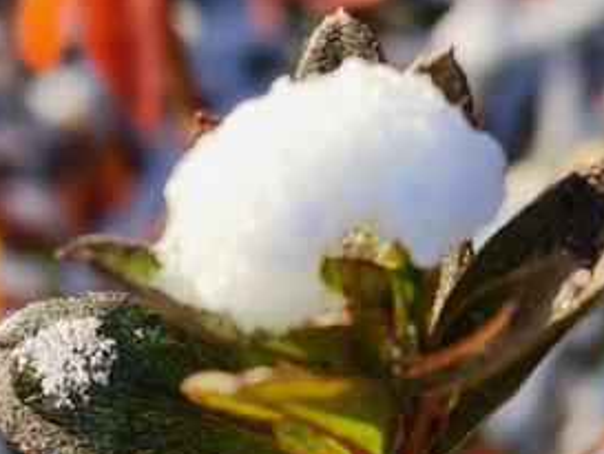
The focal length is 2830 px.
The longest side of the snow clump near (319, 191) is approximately 2.0 cm.
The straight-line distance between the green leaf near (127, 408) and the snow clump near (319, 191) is 2.5 cm.
